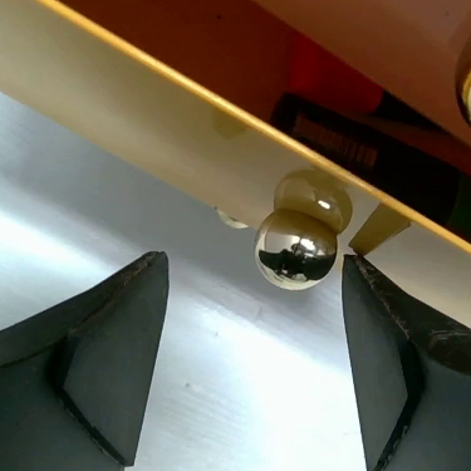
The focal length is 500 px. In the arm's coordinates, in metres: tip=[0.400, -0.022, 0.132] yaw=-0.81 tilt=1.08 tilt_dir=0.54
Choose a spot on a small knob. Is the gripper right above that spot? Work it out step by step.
Small knob: at (295, 245)
Going straight down, the gripper lands at: (252, 264)
Error right in the picture ≈ 0.002 m
Error up in the picture ≈ 0.004 m
Picture right, in the arm's axes = (cos(yaw), sin(yaw)) = (cos(-0.81), sin(-0.81)) = (0.689, -0.724)
Picture up, in the arm's axes = (-sin(yaw), cos(yaw)) = (0.724, 0.689)
Move = error right × picture right + error up × picture up = 0.002 × (0.689, -0.724) + 0.004 × (0.724, 0.689) = (0.004, 0.001) m
New position = tip + move = (0.400, -0.022) + (0.004, 0.001) = (0.404, -0.021) m
Distance to move = √(0.004² + 0.001²) = 0.004 m
Lined up (within 0.02 m)? 0.004 < 0.02, so yes
